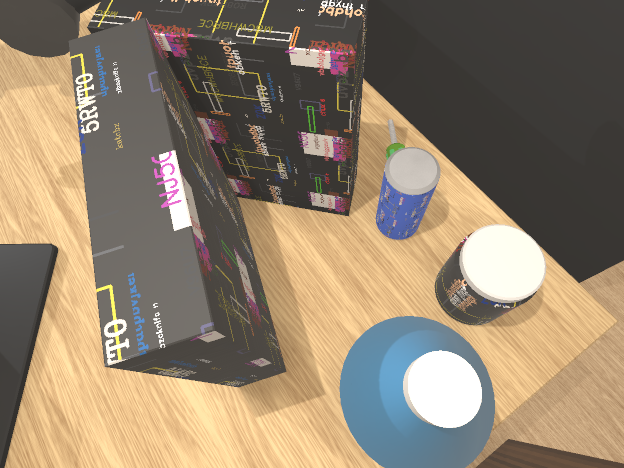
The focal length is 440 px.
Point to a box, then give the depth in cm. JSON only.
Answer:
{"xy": [262, 79], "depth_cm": 33.6}

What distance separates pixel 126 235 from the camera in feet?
0.761

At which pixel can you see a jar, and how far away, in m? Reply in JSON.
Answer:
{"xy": [490, 274], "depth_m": 0.396}

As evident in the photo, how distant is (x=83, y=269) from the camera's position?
0.551 metres

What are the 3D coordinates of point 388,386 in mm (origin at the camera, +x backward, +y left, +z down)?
(-221, -37, 75)

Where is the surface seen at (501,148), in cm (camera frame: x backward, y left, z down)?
(-100.7, -43.1, -19.6)

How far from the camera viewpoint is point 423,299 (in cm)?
51.3

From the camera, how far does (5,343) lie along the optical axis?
511 millimetres

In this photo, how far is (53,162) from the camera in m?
0.613

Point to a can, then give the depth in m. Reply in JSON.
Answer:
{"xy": [406, 191], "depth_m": 0.418}

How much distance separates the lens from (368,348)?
0.256 meters

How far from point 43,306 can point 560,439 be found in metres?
1.268

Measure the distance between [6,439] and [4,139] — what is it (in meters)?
0.422

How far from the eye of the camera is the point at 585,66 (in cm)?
71.0

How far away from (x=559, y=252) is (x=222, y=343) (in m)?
1.044

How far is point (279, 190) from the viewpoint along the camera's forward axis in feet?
1.724

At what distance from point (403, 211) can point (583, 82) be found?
0.502 meters
